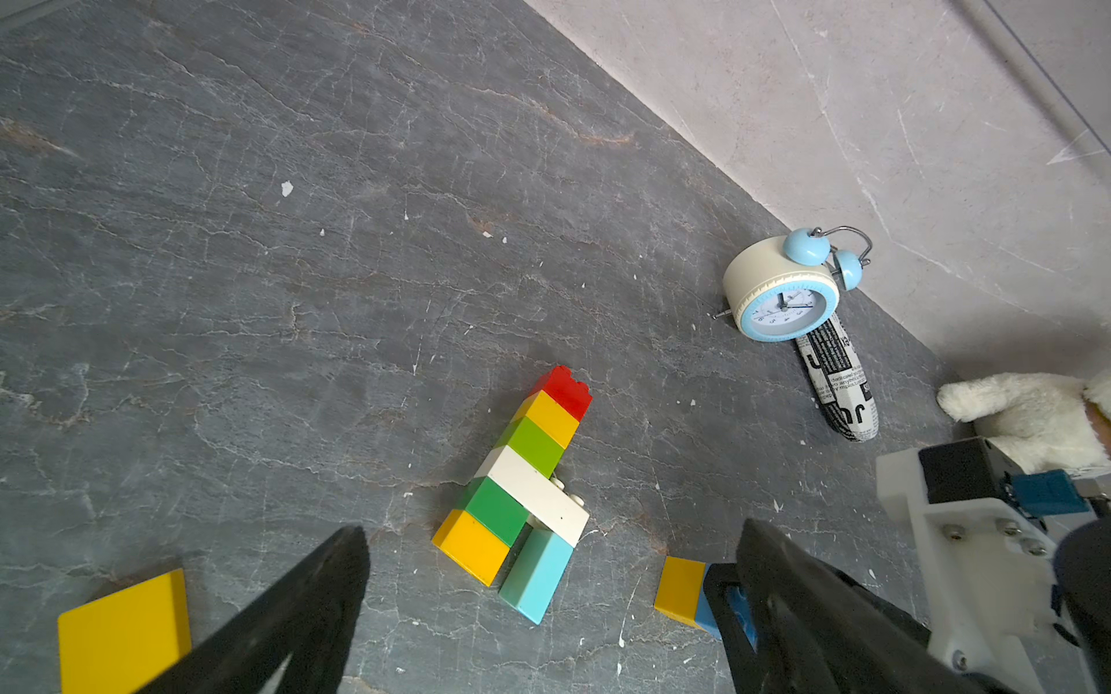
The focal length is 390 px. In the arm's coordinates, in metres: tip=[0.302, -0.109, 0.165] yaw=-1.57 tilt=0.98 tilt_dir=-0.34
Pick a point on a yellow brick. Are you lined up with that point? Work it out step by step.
Yellow brick: at (464, 541)
Going straight down, the gripper lands at: (444, 536)
Gap right in the image ≈ 0.010 m
Gap up in the image ≈ -0.002 m
Image right, in the arm's axes = (cos(yaw), sin(yaw)) = (cos(-1.57), sin(-1.57)) = (0.001, -1.000)
Image up, in the arm's axes = (-sin(yaw), cos(yaw)) = (1.000, 0.001)
Move = gap right × image right + gap up × image up = 0.010 × (0.001, -1.000) + (-0.002) × (1.000, 0.001) = (-0.002, -0.010) m
Target = tip + move = (0.302, -0.109) + (-0.002, -0.010) = (0.300, -0.119) m
Length of the move = √((-0.002)² + (-0.010)²) = 0.010 m
Lined up (within 0.02 m)? 0.010 < 0.02, so yes
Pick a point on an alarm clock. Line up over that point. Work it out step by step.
Alarm clock: at (781, 280)
Going straight down, the gripper lands at: (444, 536)
Gap right in the image ≈ 0.241 m
Gap up in the image ≈ 0.175 m
Image right, in the arm's axes = (cos(yaw), sin(yaw)) = (cos(-1.57), sin(-1.57)) = (0.001, -1.000)
Image up, in the arm's axes = (-sin(yaw), cos(yaw)) = (1.000, 0.001)
Move = gap right × image right + gap up × image up = 0.241 × (0.001, -1.000) + 0.175 × (1.000, 0.001) = (0.175, -0.241) m
Target = tip + move = (0.302, -0.109) + (0.175, -0.241) = (0.477, -0.350) m
Length of the move = √(0.175² + (-0.241)²) = 0.298 m
Lined up before the move (within 0.02 m)? 0.298 ≥ 0.02, so no
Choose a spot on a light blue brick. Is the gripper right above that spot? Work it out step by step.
Light blue brick: at (534, 576)
Going straight down, the gripper lands at: (444, 536)
Gap right in the image ≈ 0.049 m
Gap up in the image ≈ -0.019 m
Image right, in the arm's axes = (cos(yaw), sin(yaw)) = (cos(-1.57), sin(-1.57)) = (0.001, -1.000)
Image up, in the arm's axes = (-sin(yaw), cos(yaw)) = (1.000, 0.001)
Move = gap right × image right + gap up × image up = 0.049 × (0.001, -1.000) + (-0.019) × (1.000, 0.001) = (-0.019, -0.049) m
Target = tip + move = (0.302, -0.109) + (-0.019, -0.049) = (0.283, -0.158) m
Length of the move = √((-0.019)² + (-0.049)²) = 0.053 m
Lined up (within 0.02 m)? 0.053 ≥ 0.02, so no
